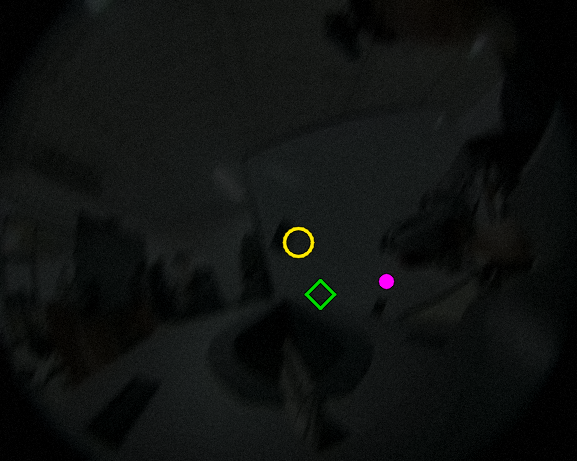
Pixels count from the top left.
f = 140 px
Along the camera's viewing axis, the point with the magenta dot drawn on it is 148 mm out.
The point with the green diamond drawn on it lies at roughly 480 mm from the camera.
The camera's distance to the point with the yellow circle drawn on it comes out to 521 mm.
